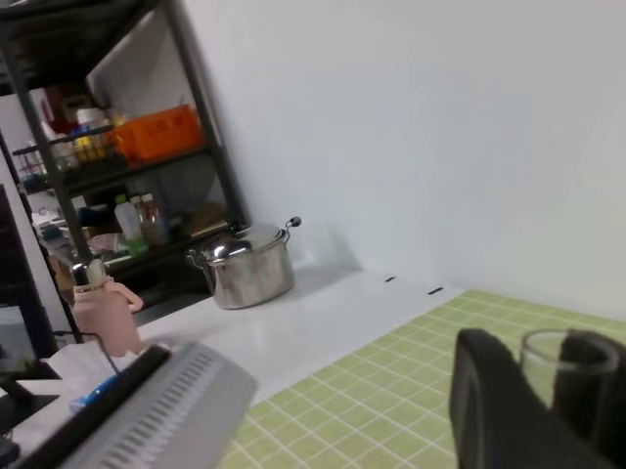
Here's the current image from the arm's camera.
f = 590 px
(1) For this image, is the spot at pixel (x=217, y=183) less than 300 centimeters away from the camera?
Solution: Yes.
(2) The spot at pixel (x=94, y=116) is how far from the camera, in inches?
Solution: 100.4
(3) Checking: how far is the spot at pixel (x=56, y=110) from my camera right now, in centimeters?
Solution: 296.3
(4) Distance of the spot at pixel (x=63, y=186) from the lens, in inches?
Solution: 68.4
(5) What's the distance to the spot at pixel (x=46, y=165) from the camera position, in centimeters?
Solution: 168.3
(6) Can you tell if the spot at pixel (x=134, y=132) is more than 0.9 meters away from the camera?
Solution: Yes.
